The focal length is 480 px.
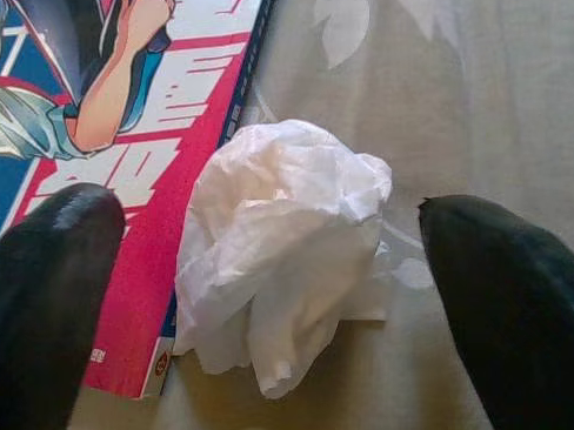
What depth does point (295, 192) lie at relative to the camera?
0.295 ft

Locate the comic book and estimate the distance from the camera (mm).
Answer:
[61,130], 133 mm

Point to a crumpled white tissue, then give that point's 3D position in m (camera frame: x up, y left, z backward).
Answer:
[284, 249], at (-0.007, 0.001, -0.091)

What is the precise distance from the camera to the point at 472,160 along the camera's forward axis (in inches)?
5.74

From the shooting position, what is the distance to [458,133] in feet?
0.483

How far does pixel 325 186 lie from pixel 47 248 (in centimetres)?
4.9

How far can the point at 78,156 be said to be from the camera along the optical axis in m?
0.132

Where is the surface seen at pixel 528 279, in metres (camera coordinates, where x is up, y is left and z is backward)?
(-0.009, -0.034, -0.070)

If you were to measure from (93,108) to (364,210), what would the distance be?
0.294ft

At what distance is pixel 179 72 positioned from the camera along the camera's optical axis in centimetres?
14.1

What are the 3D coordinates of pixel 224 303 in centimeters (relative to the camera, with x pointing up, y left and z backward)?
(-1.8, 1.3, -9.8)

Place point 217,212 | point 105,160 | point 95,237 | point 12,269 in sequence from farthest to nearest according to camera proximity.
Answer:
1. point 105,160
2. point 217,212
3. point 95,237
4. point 12,269

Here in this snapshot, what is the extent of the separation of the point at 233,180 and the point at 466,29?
10.7 cm

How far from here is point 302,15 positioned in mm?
154

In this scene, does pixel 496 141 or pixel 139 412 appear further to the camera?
pixel 496 141

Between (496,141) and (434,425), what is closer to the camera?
(434,425)

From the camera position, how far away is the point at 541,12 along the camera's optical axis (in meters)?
0.166

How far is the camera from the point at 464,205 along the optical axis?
0.096 metres
